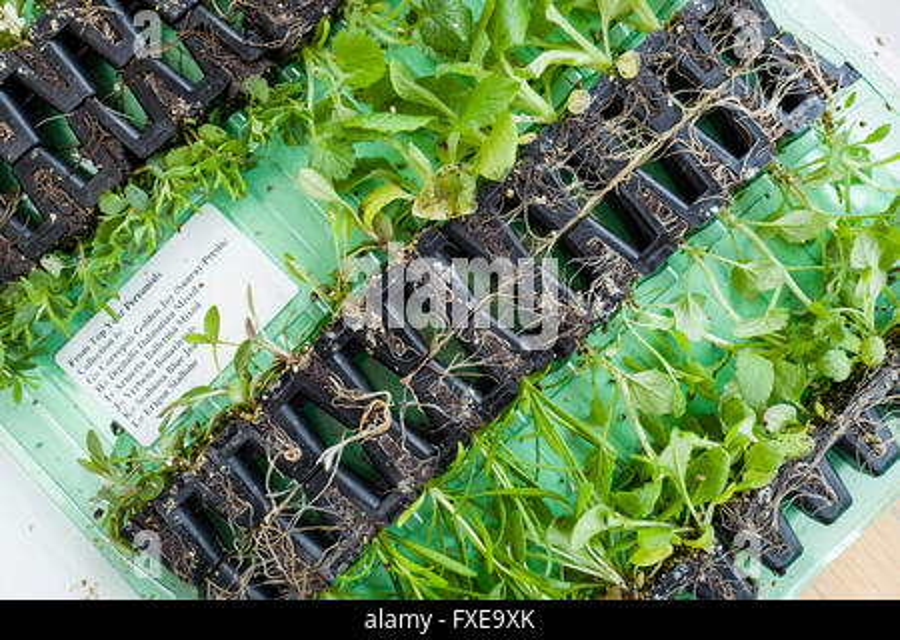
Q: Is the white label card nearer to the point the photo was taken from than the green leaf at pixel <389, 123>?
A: no
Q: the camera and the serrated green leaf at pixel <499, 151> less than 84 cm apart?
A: yes
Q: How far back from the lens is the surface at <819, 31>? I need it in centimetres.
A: roughly 44.2 cm
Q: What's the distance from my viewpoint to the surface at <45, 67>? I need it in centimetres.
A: roughly 42.2 cm
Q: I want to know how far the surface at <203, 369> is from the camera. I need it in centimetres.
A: roughly 44.7 cm
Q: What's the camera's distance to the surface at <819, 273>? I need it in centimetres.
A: roughly 44.5 cm
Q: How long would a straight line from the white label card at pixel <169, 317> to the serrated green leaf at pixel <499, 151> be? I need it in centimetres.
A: roughly 17.4 cm
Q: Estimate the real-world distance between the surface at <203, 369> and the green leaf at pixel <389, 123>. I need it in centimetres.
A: roughly 14.6 cm
